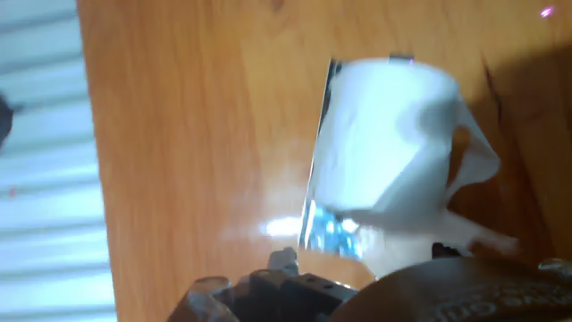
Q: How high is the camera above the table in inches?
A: 14.9
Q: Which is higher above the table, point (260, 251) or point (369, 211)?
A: point (369, 211)
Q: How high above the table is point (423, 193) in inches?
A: 4.0
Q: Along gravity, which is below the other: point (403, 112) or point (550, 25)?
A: point (550, 25)
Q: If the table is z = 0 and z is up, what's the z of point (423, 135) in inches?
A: 4.1
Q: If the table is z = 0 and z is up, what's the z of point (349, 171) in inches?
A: 4.0
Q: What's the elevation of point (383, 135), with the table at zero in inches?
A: 4.2
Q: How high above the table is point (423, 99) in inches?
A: 4.1
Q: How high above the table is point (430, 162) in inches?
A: 4.1
